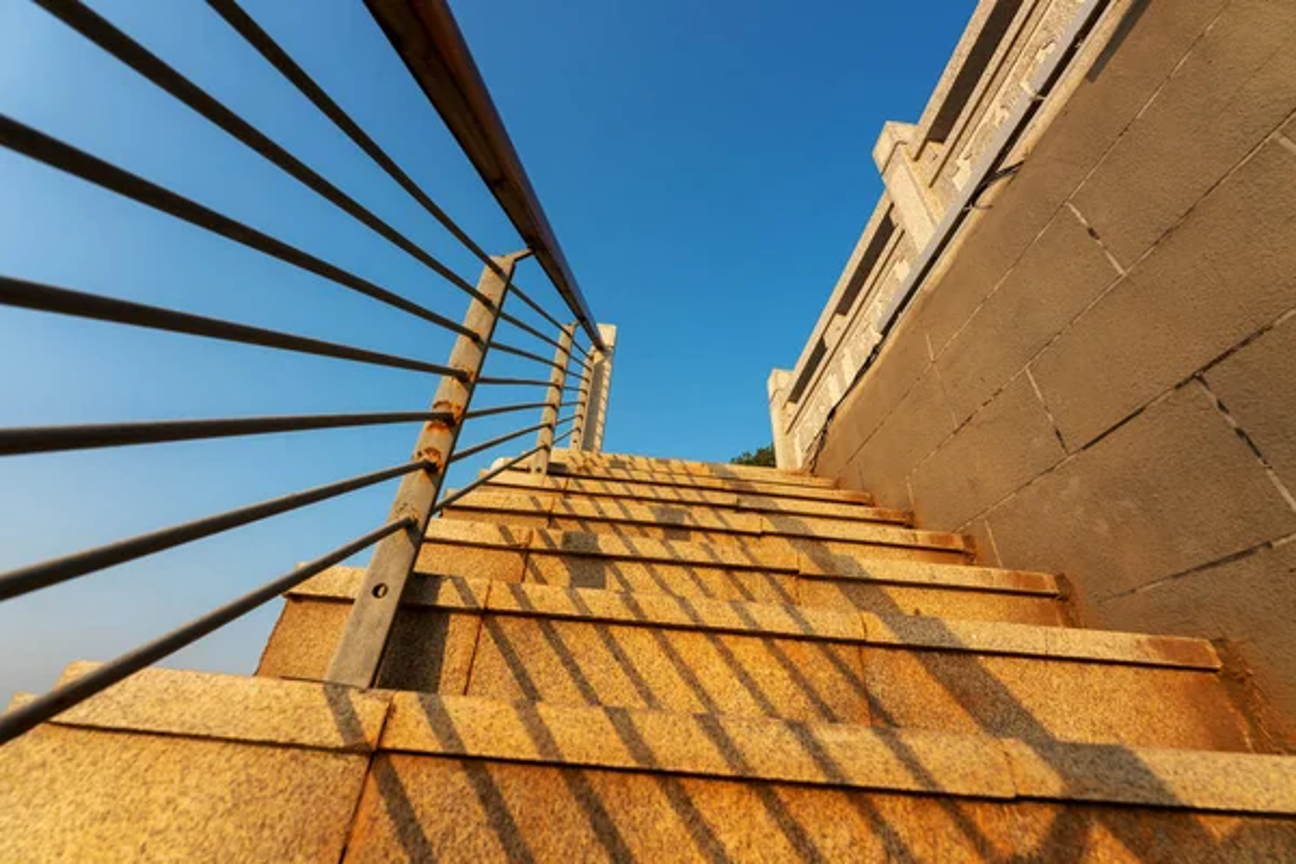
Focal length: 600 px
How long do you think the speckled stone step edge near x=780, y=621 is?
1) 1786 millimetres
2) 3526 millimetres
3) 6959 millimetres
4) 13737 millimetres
1
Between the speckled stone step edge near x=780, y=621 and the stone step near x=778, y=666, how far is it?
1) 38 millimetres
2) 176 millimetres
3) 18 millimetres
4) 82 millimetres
4
